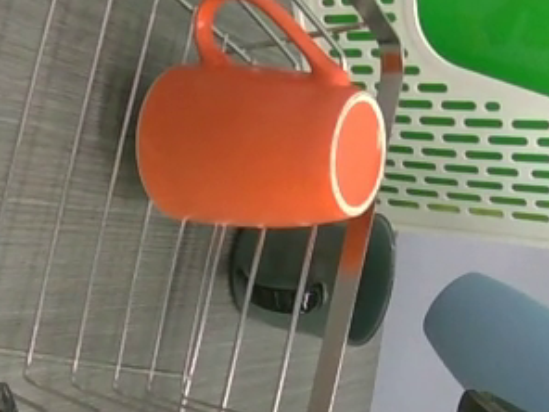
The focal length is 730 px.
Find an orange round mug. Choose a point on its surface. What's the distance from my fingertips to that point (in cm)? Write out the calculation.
Where the fingertips would meet: at (243, 401), depth: about 14.9 cm
Orange round mug: at (247, 145), depth: about 32.6 cm
Forward = object depth - fingertip depth = 32.6 - 14.9 = 17.7 cm
Right of the fingertips: about -0.2 cm
Down from the fingertips: about -9.3 cm
Straight-line distance = sqrt(forward^2 + right^2 + down^2) = sqrt(17.7^2 + (-0.2)^2 + (-9.3)^2) = 20.0 cm
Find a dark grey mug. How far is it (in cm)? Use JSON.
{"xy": [277, 281], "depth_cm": 44.8}
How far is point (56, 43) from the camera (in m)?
0.338
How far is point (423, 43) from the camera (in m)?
0.480
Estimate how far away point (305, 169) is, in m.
0.319
